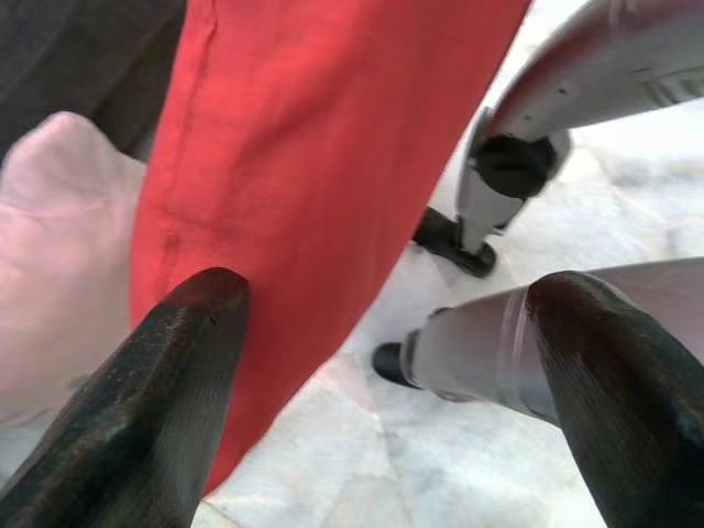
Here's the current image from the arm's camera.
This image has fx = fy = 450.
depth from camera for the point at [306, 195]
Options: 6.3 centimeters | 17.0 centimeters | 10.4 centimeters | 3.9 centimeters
10.4 centimeters

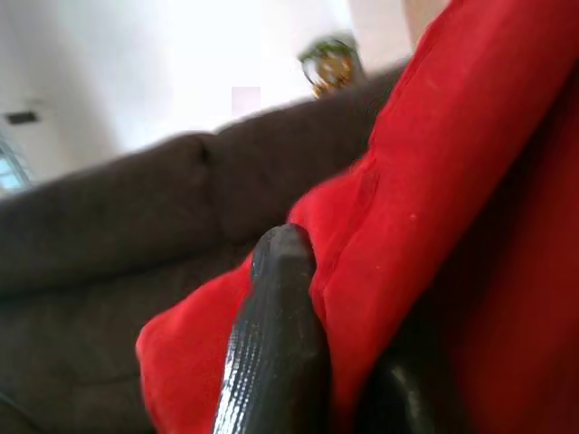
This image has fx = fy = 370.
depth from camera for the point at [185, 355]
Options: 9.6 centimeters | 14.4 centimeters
9.6 centimeters

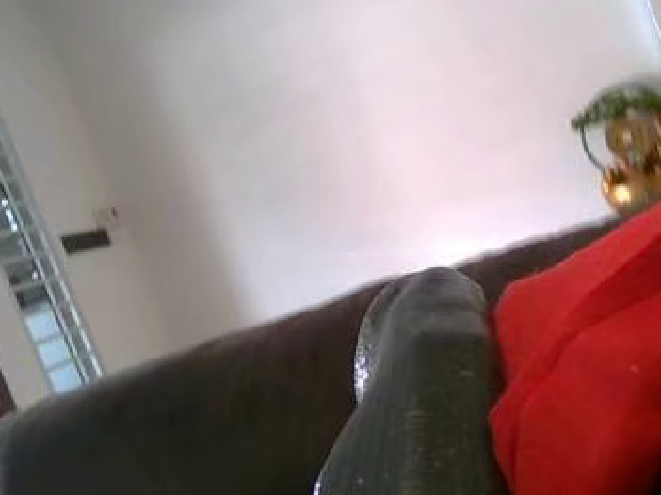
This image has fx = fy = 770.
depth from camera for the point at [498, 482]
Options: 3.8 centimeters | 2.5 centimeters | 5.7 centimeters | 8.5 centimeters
5.7 centimeters

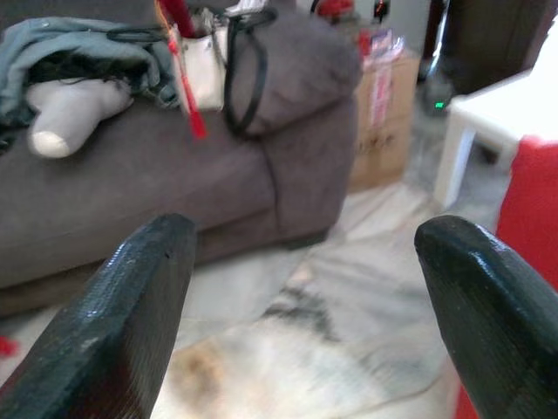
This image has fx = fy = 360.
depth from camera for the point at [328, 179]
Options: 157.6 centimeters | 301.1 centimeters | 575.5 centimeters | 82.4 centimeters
82.4 centimeters

